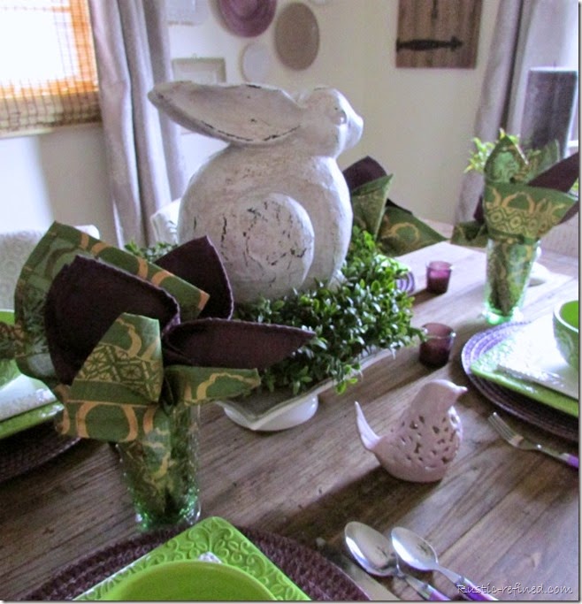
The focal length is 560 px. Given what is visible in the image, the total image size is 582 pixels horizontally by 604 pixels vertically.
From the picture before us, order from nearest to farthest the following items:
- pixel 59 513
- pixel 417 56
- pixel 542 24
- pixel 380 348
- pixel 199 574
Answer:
pixel 199 574
pixel 59 513
pixel 380 348
pixel 542 24
pixel 417 56

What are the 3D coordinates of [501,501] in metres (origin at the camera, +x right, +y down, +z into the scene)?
(0.21, 0.20, 0.55)

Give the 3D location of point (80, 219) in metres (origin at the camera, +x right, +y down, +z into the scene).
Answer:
(-0.78, -0.30, 2.05)

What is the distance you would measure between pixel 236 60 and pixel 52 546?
208cm

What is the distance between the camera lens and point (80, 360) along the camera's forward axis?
423 millimetres

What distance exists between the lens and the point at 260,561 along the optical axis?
1.47ft

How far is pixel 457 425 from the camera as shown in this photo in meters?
0.58

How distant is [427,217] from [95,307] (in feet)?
7.90

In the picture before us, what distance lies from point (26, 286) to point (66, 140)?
5.50 ft

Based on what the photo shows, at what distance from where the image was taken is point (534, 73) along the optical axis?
986 millimetres

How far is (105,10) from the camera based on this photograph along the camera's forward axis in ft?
5.60

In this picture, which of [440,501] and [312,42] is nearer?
[440,501]

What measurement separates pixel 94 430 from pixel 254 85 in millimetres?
417

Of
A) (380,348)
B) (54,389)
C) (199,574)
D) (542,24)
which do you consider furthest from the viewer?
(542,24)

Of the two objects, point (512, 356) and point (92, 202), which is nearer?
point (512, 356)

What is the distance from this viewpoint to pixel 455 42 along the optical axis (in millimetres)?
2256

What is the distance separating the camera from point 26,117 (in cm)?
175

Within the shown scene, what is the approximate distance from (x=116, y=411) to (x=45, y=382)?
100mm

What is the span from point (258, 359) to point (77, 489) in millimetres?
286

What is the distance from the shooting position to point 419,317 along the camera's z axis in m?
0.91

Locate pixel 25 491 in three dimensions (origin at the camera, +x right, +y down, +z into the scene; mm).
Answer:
(-270, 192, 565)

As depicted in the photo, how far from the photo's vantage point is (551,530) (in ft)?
1.68

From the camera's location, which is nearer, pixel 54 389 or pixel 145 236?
pixel 54 389
